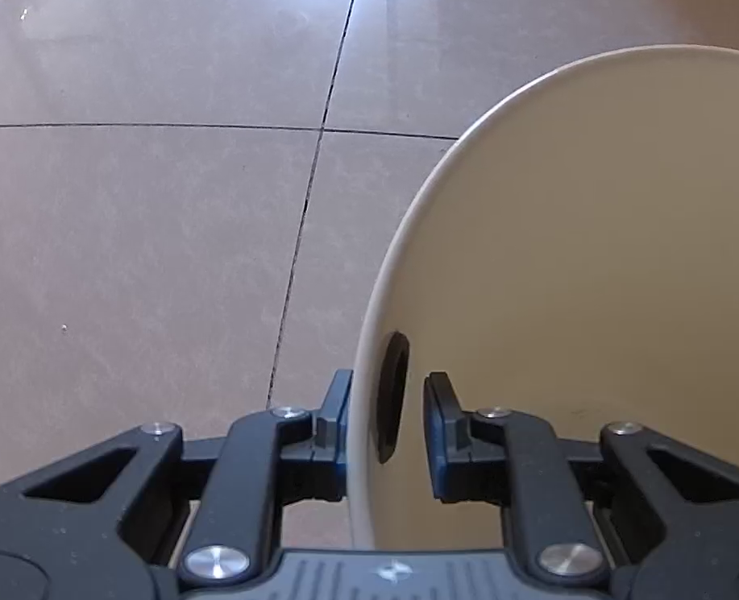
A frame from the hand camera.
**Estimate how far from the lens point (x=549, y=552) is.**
Approximately 6 cm

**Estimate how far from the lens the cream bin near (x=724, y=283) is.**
Approximately 20 cm

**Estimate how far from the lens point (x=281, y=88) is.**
Approximately 52 cm

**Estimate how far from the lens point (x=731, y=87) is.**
Approximately 16 cm

